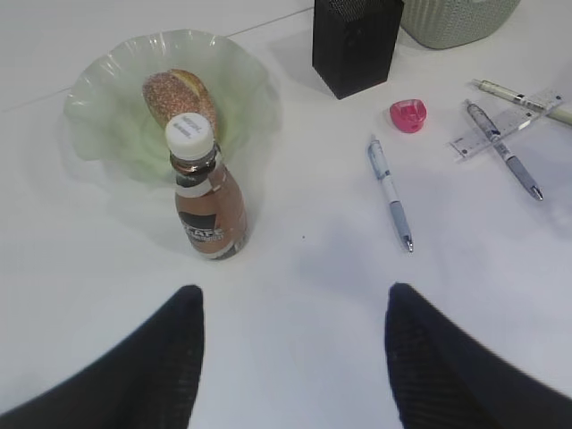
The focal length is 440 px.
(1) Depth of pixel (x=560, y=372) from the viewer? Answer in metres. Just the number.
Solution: 0.37
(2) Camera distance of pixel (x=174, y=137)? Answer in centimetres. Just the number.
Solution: 30
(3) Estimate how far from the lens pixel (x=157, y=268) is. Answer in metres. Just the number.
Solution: 0.43
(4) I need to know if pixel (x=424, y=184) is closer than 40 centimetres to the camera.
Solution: nope
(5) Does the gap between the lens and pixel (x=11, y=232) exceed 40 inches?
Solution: nope
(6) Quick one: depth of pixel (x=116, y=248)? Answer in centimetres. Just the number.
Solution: 44
